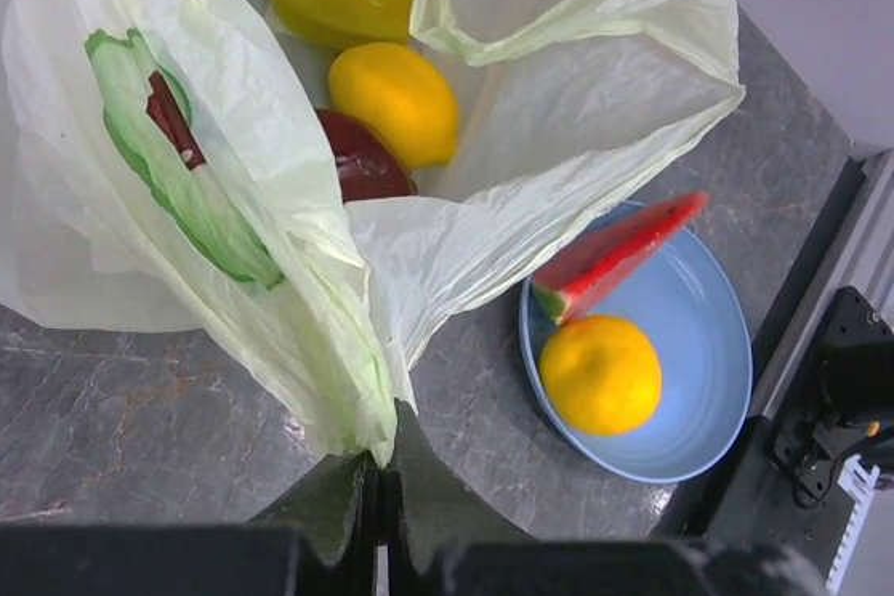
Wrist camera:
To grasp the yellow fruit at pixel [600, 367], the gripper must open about sixty-eight millimetres.
